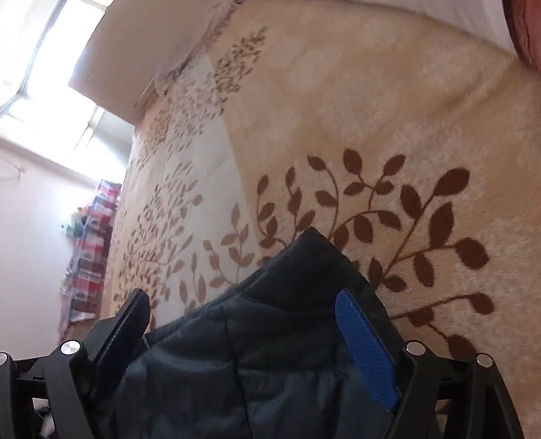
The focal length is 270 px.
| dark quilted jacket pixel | (242, 375) |
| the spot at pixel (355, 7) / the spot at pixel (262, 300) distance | 435 millimetres |
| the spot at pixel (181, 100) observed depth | 834 millimetres |
